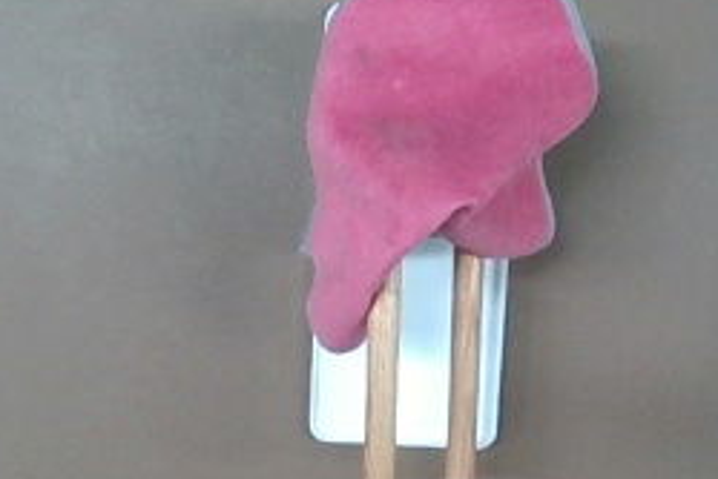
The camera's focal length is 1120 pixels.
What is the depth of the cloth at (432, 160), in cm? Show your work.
Real size ≈ 9.9 cm
Endpoints: (311, 160), (541, 160)
Size in pixels = 541 - 311 = 230 px
Depth = focal length × real size / size in pixels = 1120 × 9.9 / 230 = 48.2 cm
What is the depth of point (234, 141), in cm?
61.7
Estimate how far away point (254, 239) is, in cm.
62.5
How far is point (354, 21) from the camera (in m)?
0.472
